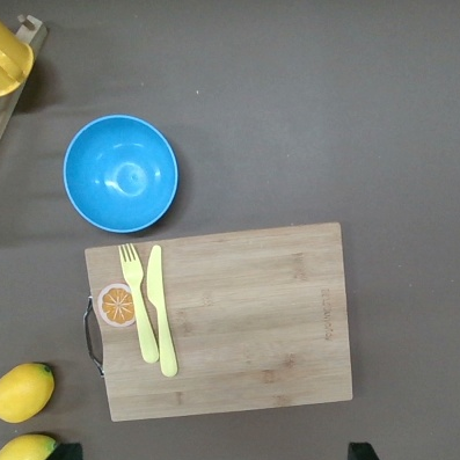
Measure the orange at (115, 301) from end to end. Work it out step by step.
Actual span ≈ 5.5 cm
Edge pixels: (115, 284), (115, 326)
Apparent span = 326 − 284 = 42 px
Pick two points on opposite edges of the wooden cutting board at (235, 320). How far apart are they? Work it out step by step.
Actual span ≈ 32.2 cm
Edge pixels: (101, 334), (346, 310)
Apparent span = √((346 − 101)² + (334 − 310)²) = 246 px
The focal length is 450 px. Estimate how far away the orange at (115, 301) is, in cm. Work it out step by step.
Depth = focal length × actual span ÷ apparent span = 450 × 5.5 ÷ 42 = 58.9 cm
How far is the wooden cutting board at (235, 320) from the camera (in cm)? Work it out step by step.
Depth = focal length × actual span ÷ apparent span = 450 × 32.2 ÷ 246 = 58.9 cm
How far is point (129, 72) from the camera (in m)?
0.56
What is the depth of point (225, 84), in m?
0.56
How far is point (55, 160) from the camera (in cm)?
57.6
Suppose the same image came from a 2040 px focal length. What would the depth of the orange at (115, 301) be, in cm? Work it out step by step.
Depth = focal length × actual span ÷ apparent span = 2040 × 5.5 ÷ 42 = 267.1 cm
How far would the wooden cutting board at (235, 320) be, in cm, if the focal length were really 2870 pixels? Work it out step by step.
Depth = focal length × actual span ÷ apparent span = 2870 × 32.2 ÷ 246 = 375.7 cm
